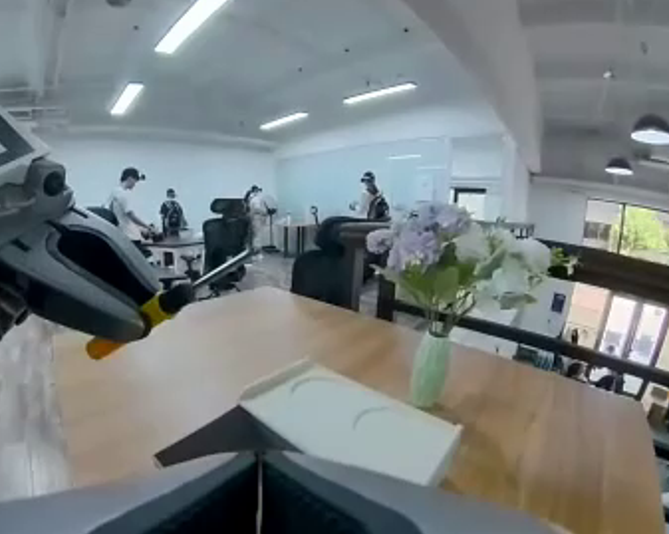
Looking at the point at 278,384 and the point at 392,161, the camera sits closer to the point at 278,384.
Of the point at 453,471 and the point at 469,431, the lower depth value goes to the point at 453,471.
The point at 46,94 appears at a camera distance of 2922 millimeters.
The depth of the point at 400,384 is 541 millimeters.
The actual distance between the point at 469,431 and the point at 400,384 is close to 155 millimeters.
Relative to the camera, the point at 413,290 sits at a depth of 453 millimeters.
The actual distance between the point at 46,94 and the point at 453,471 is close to 5847 millimeters.
